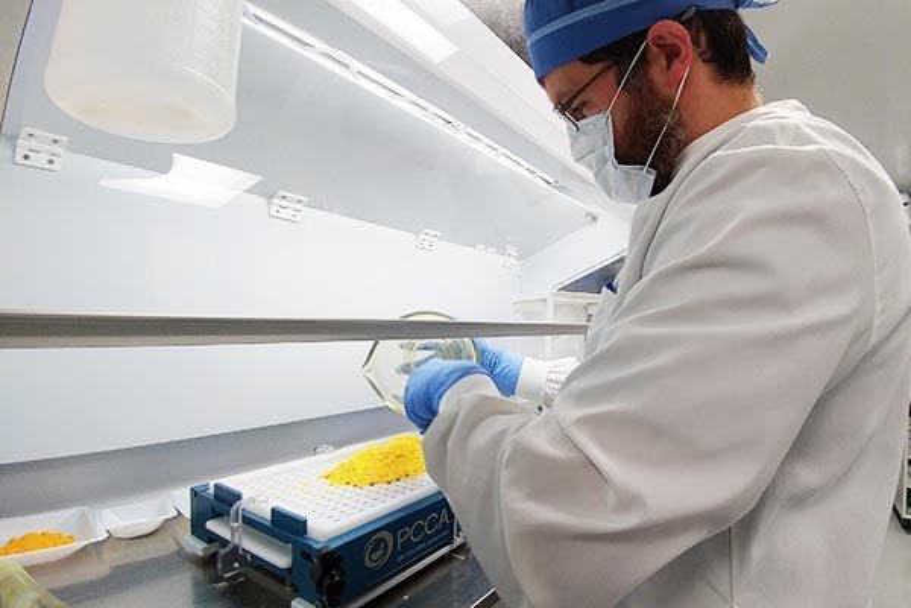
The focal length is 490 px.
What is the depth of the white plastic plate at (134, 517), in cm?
112.8
